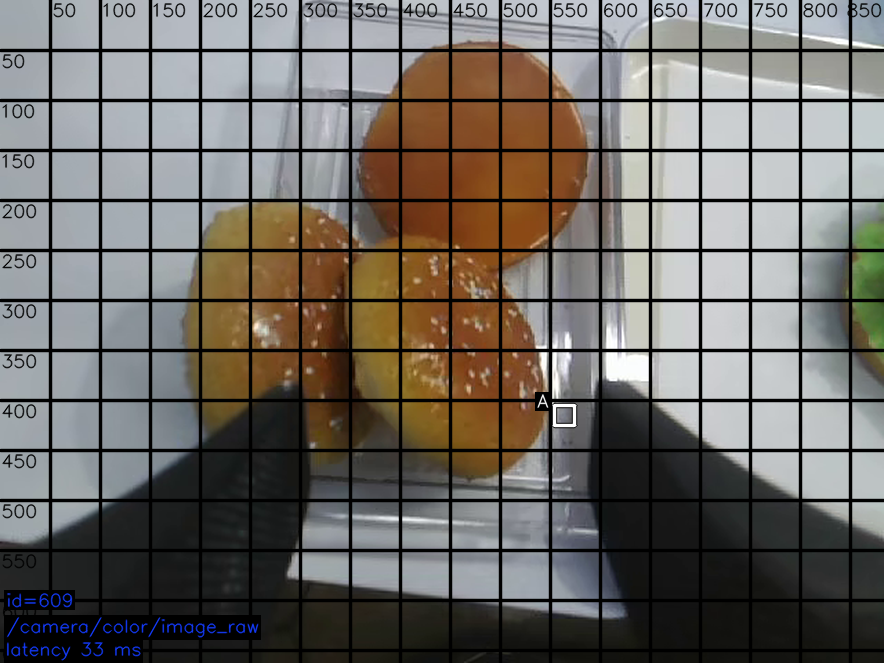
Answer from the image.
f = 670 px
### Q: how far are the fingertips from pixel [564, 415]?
16.6 centimeters

